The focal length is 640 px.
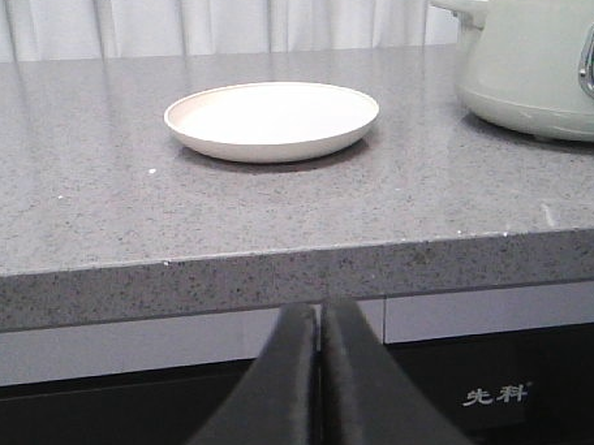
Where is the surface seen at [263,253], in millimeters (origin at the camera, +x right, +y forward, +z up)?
(-21, 409, -19)

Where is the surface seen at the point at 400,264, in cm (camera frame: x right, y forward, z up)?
(6.8, 42.4, -2.8)

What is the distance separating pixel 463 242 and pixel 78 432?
291 mm

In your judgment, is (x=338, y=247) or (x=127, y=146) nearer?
(x=338, y=247)

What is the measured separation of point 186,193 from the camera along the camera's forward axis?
496 millimetres

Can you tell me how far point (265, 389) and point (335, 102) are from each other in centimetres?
58.6

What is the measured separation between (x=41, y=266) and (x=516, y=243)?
0.990ft

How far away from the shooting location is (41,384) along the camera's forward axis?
439 mm

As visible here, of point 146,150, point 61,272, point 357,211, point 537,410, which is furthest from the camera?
point 146,150

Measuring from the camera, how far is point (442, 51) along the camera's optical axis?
3.147 feet

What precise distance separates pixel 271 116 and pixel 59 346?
31.6 centimetres

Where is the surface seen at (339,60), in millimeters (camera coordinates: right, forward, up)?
(61, 919, 234)

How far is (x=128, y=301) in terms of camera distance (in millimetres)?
416

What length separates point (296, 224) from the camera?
0.442 m

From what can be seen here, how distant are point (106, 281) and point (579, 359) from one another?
0.340 m

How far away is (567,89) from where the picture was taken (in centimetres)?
51.4

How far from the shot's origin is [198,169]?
1.773 ft

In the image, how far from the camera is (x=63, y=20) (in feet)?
3.089

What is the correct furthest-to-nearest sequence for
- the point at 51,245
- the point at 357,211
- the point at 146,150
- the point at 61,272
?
the point at 146,150 → the point at 357,211 → the point at 51,245 → the point at 61,272

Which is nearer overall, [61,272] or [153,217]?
[61,272]

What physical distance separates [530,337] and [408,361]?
0.089 m

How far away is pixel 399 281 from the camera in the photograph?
430 mm

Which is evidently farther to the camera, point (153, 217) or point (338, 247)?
point (153, 217)
